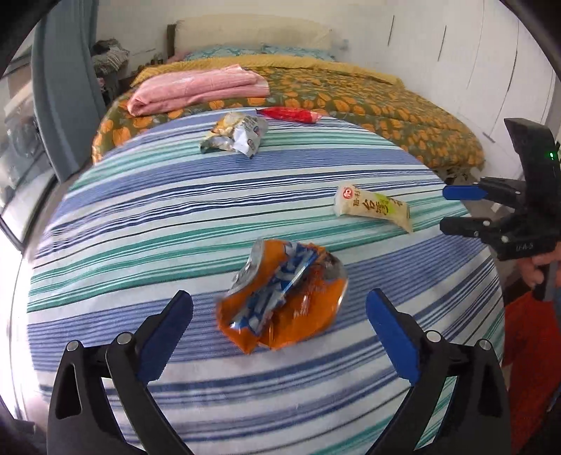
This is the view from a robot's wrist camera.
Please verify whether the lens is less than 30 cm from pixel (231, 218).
Yes.
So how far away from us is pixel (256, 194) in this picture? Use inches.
9.1
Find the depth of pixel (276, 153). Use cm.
29.5
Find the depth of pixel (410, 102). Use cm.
78.0
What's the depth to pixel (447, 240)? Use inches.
8.5
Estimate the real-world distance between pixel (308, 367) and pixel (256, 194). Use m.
0.176
